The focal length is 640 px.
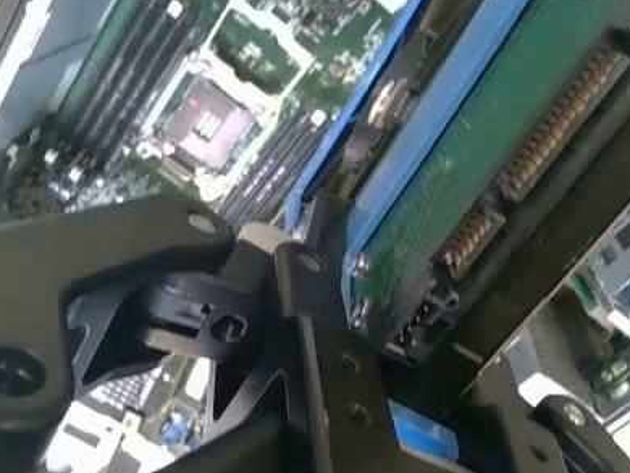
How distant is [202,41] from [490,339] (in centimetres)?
39.1

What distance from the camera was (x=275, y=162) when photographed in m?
0.489

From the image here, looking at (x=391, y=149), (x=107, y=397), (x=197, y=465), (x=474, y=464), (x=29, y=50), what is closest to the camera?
(x=197, y=465)

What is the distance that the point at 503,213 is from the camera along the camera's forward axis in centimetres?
10.1

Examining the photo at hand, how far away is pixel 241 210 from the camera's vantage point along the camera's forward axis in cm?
50.9

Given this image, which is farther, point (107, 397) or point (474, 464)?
point (107, 397)

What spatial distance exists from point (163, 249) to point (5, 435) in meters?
0.040

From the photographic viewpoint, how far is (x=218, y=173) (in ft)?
1.628

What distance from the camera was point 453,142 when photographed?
11.6cm

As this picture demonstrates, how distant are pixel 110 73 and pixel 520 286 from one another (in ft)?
1.386

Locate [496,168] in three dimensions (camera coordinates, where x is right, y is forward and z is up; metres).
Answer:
(0.029, 0.101, 0.011)

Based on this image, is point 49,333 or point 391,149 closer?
point 49,333

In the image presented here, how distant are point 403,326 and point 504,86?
44mm

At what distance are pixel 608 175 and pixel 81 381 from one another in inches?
3.26

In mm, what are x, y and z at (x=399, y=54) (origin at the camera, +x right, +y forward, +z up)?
(21, 158, 44)

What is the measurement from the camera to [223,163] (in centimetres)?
49.3

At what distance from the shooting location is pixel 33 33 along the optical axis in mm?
328

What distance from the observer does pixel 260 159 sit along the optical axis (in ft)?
1.602

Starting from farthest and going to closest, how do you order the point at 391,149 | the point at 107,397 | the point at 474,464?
the point at 107,397 > the point at 391,149 > the point at 474,464

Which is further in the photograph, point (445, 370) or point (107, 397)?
point (107, 397)

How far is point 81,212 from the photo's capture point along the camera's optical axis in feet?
0.322

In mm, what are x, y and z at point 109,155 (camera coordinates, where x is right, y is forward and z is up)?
(-154, 494, 60)

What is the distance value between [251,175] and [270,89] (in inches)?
2.67
